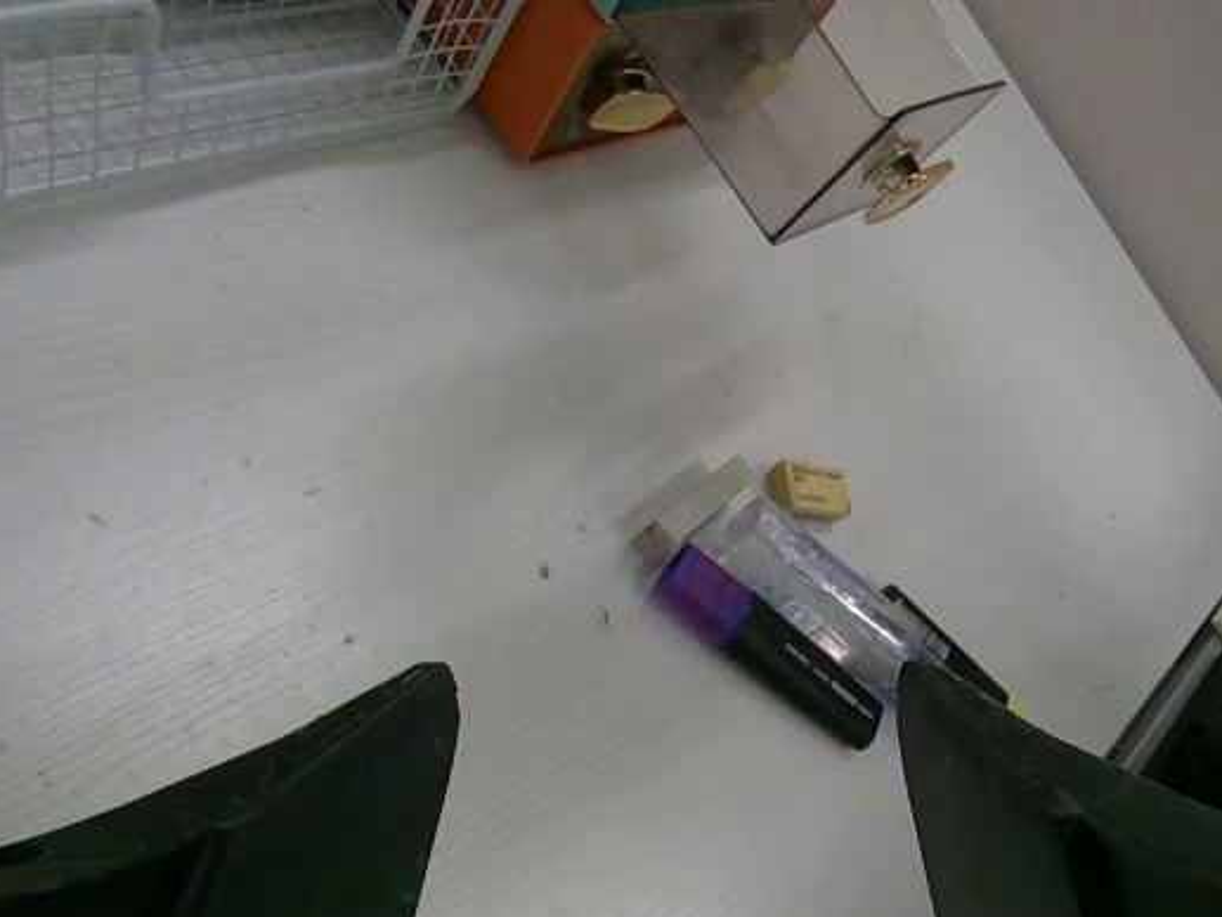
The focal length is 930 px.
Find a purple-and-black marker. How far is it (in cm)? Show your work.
Pixel: (771, 634)
Edges: (754, 672), (792, 624)
Span in pixels = sqrt((792 - 754)^2 + (672 - 624)^2) = 61 px
Physical span: about 2.3 cm
Depth = focal length * physical span / span in pixels = 930 * 2.3 / 61 = 35.1 cm
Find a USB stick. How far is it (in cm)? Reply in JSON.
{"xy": [689, 504], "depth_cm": 34.2}
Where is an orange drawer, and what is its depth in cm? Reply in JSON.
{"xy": [570, 83], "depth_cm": 34.2}
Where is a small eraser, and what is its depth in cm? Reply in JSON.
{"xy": [811, 490], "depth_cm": 38.7}
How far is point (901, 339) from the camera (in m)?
0.485
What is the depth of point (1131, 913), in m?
0.067
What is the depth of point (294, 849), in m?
0.093
